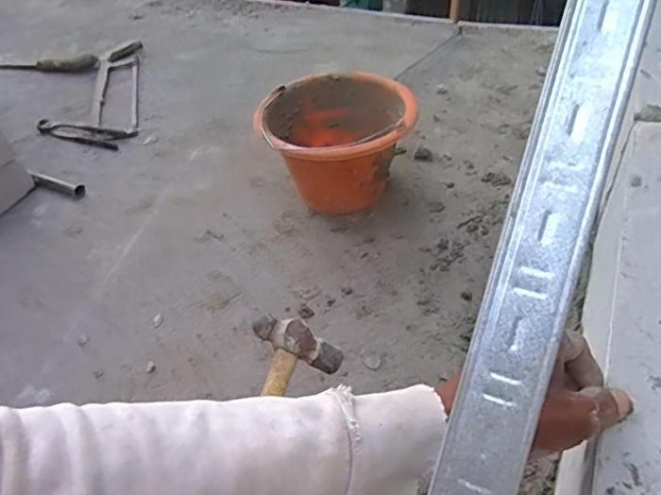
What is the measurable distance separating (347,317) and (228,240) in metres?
0.26

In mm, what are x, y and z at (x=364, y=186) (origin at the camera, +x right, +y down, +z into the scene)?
(54, -99, 870)

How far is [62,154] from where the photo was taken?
111.8 centimetres

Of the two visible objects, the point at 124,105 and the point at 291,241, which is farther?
the point at 124,105

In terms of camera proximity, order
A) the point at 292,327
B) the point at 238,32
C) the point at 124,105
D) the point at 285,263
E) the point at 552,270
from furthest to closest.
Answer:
the point at 238,32 → the point at 124,105 → the point at 285,263 → the point at 292,327 → the point at 552,270

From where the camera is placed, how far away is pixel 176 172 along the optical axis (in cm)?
104.0

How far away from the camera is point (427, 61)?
131.1cm

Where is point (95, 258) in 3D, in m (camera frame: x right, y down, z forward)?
(-0.386, 0.018, 0.883)

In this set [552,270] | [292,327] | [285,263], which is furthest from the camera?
[285,263]

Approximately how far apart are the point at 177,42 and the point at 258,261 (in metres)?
0.91

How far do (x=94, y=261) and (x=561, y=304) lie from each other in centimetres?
80.9

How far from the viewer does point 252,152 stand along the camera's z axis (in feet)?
3.45

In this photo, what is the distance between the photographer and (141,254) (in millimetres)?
878

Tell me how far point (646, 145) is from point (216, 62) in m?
1.08

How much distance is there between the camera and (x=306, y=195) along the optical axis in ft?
2.94

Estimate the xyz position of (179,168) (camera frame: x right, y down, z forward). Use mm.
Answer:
(-294, -154, 1047)

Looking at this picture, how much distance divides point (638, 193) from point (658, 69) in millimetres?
288

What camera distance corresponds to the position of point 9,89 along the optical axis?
1357 mm

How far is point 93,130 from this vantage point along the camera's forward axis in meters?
1.15

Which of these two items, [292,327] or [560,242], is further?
[292,327]

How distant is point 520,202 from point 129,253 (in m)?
0.77

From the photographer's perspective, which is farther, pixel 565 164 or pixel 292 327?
pixel 292 327

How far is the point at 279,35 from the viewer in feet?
4.91
